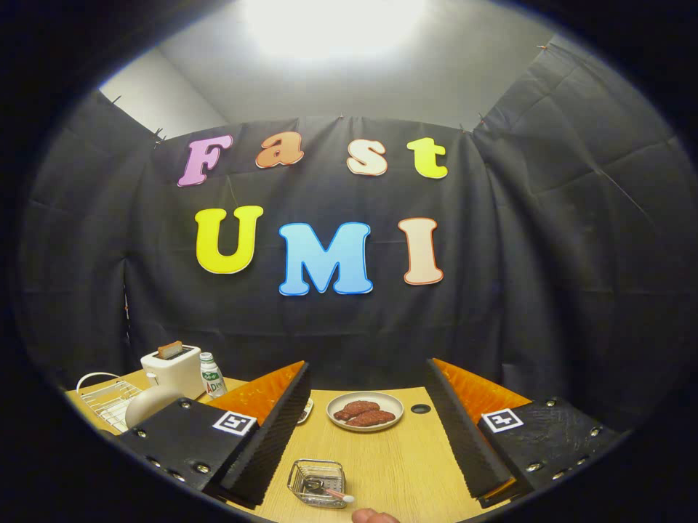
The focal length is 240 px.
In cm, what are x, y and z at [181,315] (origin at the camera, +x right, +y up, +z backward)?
(-72.3, -25.0, -80.7)

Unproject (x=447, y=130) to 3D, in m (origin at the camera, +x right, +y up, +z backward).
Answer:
(0.508, 0.826, -1.022)

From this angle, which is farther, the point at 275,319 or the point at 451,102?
the point at 451,102

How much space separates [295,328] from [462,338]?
66.3cm

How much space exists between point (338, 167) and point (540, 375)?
1.256m

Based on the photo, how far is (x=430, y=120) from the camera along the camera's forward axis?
132.6 centimetres

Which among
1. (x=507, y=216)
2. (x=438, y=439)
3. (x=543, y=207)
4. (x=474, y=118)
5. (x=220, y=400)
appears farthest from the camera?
(x=474, y=118)

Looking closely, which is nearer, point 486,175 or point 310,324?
point 310,324

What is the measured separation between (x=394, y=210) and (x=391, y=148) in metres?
0.370

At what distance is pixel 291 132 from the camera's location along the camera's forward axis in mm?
961

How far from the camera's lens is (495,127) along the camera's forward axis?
82.7 centimetres

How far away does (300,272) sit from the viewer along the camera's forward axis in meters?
0.868

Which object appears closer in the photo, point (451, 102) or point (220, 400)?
point (220, 400)

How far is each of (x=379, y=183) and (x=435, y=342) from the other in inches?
30.68

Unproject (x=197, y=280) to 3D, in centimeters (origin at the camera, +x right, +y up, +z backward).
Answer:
(-62.6, -8.2, -83.5)

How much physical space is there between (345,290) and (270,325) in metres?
0.323

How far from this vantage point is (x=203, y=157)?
0.911 meters

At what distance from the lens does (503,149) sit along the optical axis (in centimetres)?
79.0

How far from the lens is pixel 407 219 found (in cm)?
92.1

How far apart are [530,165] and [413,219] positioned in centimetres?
57.0

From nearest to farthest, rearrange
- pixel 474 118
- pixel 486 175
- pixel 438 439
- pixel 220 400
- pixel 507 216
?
pixel 220 400 < pixel 438 439 < pixel 507 216 < pixel 486 175 < pixel 474 118

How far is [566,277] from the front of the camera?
53.8 centimetres

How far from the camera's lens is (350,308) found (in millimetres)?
859
